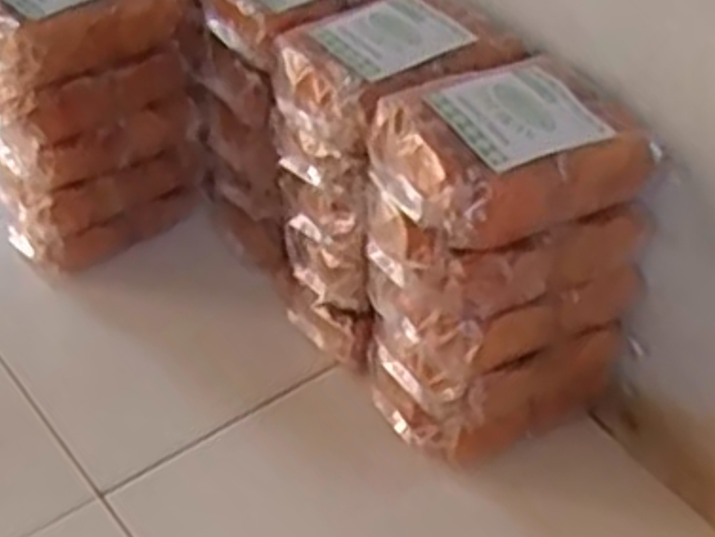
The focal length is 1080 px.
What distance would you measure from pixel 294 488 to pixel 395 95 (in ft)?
1.076

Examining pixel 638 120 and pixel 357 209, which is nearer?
pixel 638 120

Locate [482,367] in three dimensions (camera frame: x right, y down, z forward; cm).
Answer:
(9.3, 7.4, 82.1)

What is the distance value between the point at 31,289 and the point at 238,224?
26.1 centimetres

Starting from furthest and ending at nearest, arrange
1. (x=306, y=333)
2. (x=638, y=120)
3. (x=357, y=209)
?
(x=306, y=333) → (x=357, y=209) → (x=638, y=120)

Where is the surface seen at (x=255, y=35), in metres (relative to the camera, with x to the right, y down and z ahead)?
(-0.086, -0.195, 0.898)

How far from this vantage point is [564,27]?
2.811ft

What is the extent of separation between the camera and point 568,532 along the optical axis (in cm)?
89.5

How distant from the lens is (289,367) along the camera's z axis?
38.47 inches

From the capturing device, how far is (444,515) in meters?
0.894

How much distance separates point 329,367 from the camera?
3.222 feet

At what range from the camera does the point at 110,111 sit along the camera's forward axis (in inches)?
38.63

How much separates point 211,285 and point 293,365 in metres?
0.154

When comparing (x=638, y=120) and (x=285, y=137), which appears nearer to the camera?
(x=638, y=120)

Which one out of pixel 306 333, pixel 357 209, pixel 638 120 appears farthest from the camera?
pixel 306 333

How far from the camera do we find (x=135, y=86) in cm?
98.1

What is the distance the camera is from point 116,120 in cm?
99.4

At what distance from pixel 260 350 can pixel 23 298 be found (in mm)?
328

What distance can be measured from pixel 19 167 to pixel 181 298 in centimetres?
20.7

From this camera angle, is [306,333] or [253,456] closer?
[253,456]

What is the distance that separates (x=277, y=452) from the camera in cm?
91.0

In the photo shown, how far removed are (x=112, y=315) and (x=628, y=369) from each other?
51.0 centimetres

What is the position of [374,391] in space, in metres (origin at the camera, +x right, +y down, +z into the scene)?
(0.014, 0.106, 0.930)
